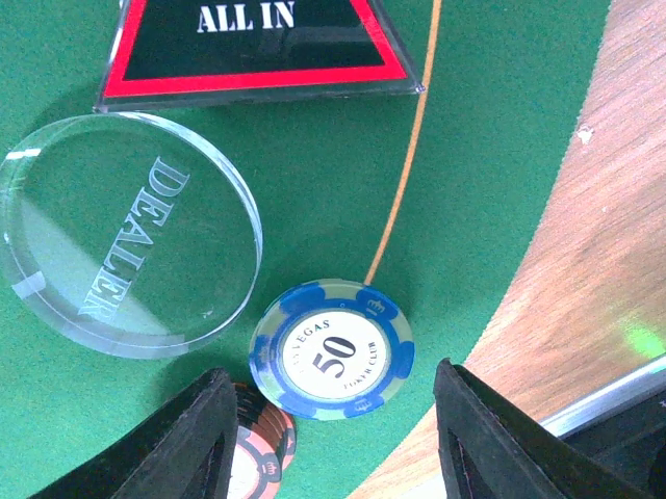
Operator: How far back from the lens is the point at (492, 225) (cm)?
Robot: about 10.4 cm
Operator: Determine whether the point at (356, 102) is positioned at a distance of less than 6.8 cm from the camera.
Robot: no
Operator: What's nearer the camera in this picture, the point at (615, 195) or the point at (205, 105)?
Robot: the point at (205, 105)
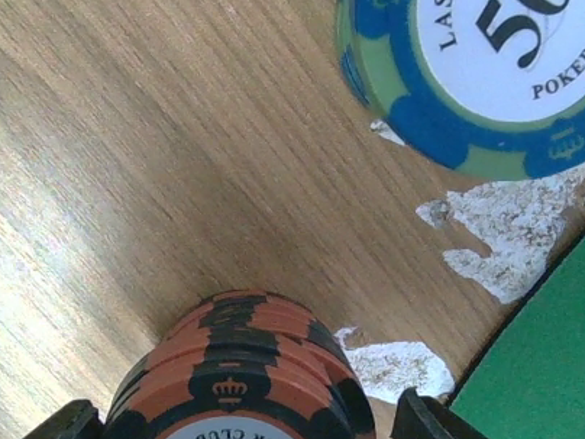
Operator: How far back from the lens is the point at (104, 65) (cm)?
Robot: about 10.3 cm
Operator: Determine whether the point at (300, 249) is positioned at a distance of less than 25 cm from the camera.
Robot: yes
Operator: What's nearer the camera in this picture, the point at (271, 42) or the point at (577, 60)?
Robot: the point at (577, 60)
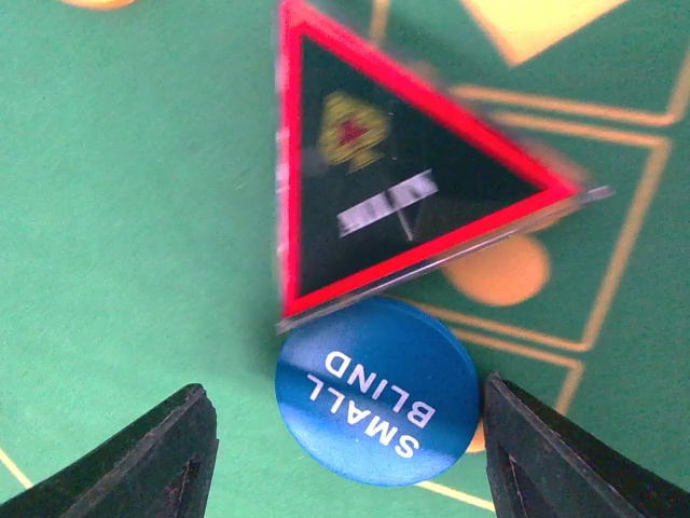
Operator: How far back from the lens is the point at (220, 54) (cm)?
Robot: about 8.8 cm
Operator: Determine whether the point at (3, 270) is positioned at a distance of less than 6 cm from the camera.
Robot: no
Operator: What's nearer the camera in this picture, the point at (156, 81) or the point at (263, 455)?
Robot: the point at (156, 81)
